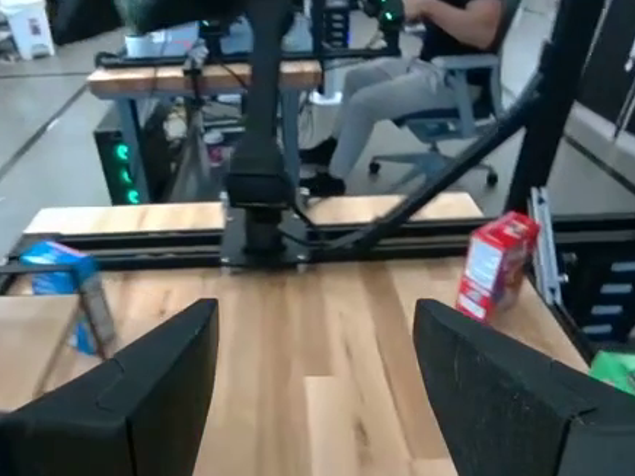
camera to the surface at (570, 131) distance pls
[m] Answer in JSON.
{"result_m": 3.479}
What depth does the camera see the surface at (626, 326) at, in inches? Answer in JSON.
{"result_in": 31.5}
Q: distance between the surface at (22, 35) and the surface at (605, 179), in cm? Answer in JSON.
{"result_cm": 529.6}
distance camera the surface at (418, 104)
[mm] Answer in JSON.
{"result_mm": 2264}
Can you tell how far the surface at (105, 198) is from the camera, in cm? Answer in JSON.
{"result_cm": 252.2}
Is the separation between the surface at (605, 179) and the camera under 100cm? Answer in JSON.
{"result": false}
